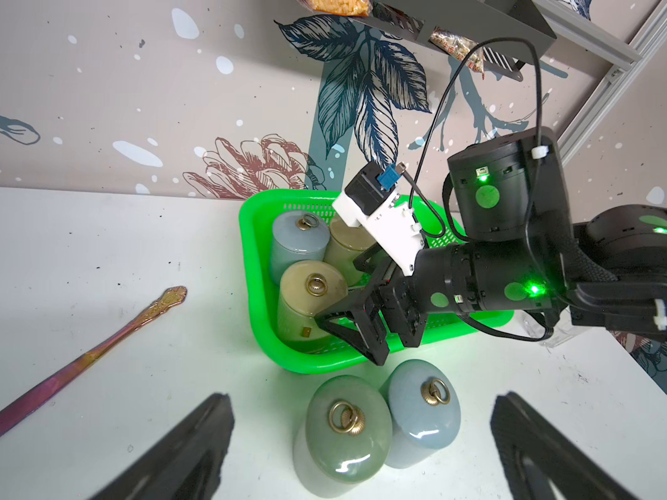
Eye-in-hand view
In which direction and by how much should the end effector translate sideways to align with the green canister seen at (348, 426) in cm? Reply in plain English.
Answer: 1.3 cm to the left to line up with the green canister seen at (348, 426).
In which direction and by how much should the end effector translate sideways to align with the blue-grey canister seen at (423, 403) in cm? Reply in plain English.
Answer: 5.8 cm to the right to line up with the blue-grey canister seen at (423, 403).
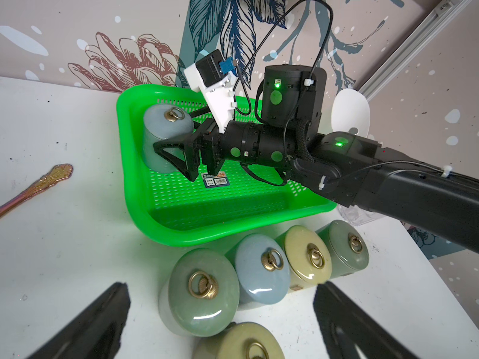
In which direction and by how much should the end effector translate sideways to align with the bright green perforated plastic basket seen at (204, 239) in cm? Reply in plain English.
Answer: 2.2 cm to the left to line up with the bright green perforated plastic basket seen at (204, 239).
